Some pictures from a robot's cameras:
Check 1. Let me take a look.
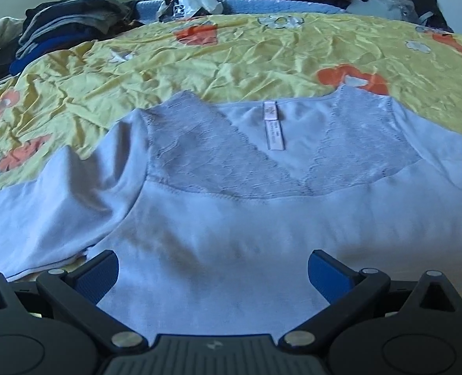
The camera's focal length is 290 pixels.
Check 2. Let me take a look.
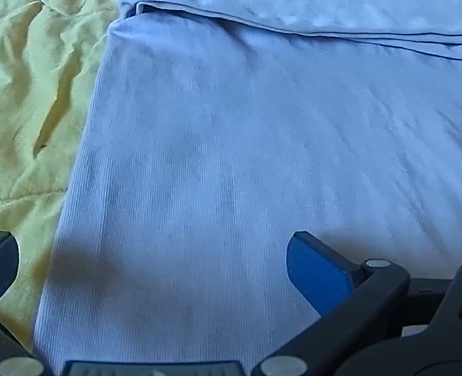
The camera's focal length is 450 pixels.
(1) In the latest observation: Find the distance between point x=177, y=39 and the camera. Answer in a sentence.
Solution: Point x=177, y=39 sits about 238 mm away.
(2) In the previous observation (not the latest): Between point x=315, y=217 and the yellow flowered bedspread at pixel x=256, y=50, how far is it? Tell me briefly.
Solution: Best guess: 319 mm.
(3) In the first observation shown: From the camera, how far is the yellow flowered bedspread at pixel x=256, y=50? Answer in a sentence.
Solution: The camera is 417 mm from the yellow flowered bedspread at pixel x=256, y=50.
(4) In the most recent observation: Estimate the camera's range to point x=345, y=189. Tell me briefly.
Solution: Estimated at 192 mm.
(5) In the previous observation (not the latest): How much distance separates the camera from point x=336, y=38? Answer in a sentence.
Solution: I'd estimate 462 mm.
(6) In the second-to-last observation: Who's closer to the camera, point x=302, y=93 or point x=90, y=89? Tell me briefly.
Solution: Point x=302, y=93.
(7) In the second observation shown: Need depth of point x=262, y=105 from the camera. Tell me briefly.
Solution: Estimated at 217 mm.
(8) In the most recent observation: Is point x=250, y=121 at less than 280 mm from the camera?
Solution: yes
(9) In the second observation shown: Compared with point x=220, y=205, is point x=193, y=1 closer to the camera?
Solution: no
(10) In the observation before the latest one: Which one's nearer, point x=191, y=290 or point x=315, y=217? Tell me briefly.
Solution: point x=191, y=290
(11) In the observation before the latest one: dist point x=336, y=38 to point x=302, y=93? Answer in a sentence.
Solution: The distance is about 248 mm.
